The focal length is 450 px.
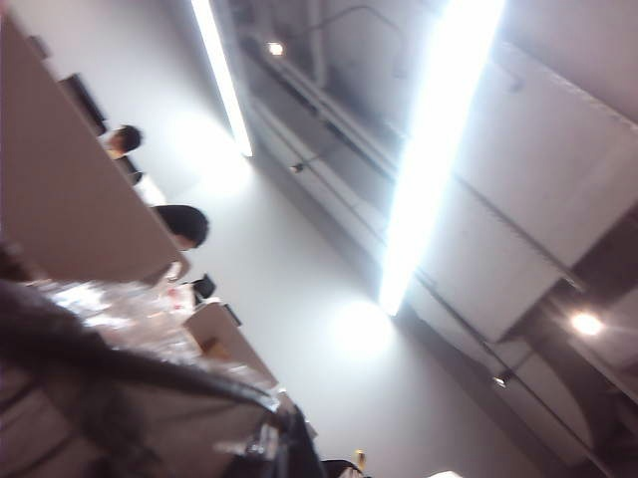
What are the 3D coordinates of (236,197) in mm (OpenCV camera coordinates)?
(-1127, -532, 5611)

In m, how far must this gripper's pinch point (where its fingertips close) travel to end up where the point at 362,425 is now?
4.721

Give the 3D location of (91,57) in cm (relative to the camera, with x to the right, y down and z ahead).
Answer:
(-242.2, -188.1, 466.0)

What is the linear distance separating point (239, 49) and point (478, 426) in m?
4.863

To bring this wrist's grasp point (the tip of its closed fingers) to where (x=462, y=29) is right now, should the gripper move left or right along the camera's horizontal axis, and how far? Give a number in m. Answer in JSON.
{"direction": "right", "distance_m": 0.615}

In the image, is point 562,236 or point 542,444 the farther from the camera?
point 542,444

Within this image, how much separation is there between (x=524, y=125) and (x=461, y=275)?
170.3 centimetres

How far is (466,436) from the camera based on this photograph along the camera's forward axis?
453.4 cm

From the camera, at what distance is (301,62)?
4.929 meters

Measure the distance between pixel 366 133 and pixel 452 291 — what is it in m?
1.706

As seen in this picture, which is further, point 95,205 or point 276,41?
point 276,41

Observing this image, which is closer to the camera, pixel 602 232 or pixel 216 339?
pixel 216 339

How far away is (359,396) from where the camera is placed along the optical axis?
458.3cm

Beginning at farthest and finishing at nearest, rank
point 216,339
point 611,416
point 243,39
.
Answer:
point 243,39 > point 611,416 > point 216,339

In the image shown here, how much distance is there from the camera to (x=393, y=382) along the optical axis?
4.700 m

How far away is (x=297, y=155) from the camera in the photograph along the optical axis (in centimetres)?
520.6

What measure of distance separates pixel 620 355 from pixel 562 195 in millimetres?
1710

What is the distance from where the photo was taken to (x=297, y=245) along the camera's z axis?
5369 millimetres

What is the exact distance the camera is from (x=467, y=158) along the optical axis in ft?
9.025

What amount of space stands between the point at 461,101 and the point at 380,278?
3.068 meters

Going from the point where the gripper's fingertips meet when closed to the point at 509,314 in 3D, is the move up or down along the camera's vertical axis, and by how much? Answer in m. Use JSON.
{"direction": "down", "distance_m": 0.536}

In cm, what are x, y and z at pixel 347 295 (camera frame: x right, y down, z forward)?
(22.5, 62.3, 511.9)

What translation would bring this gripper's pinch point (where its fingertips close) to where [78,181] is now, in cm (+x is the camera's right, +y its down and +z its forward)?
(-37.5, -12.9, 60.7)

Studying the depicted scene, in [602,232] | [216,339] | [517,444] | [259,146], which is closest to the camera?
[216,339]

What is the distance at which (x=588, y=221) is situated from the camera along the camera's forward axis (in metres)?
2.329

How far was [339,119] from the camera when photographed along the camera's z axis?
466.8 centimetres

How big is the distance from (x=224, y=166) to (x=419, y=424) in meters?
3.818
